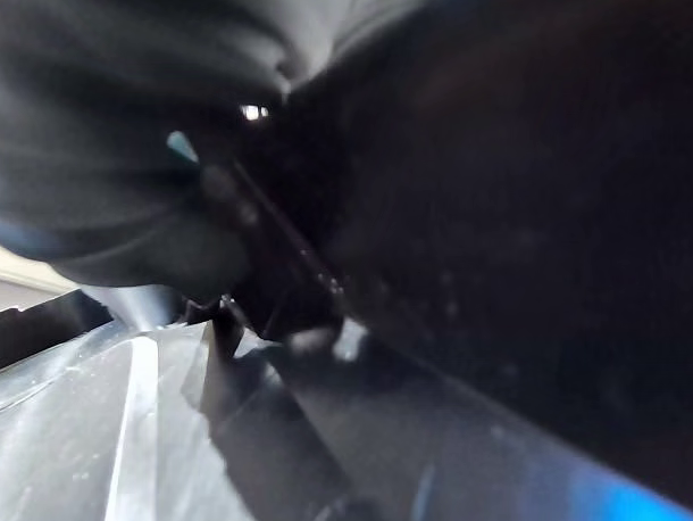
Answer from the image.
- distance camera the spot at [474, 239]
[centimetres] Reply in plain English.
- The estimated depth of the spot at [474, 239] from the camera is 7.2 centimetres.
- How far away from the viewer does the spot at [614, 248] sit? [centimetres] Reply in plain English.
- The distance from the camera to the spot at [614, 248] is 6.2 centimetres.
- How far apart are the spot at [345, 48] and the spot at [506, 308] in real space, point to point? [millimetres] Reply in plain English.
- The distance separating the spot at [345, 48] and the spot at [506, 308] is roughly 61 millimetres.
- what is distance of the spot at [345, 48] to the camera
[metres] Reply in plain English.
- The range from the camera to the spot at [345, 48] is 0.066 metres.
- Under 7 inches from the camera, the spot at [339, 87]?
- Yep
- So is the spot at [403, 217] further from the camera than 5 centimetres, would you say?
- Yep
